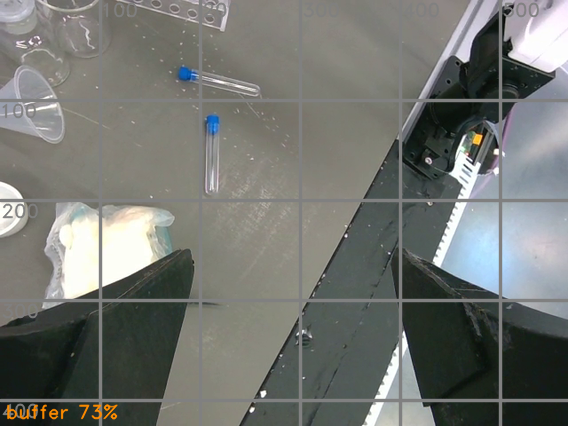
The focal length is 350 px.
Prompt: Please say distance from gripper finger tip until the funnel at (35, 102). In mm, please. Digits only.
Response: 281

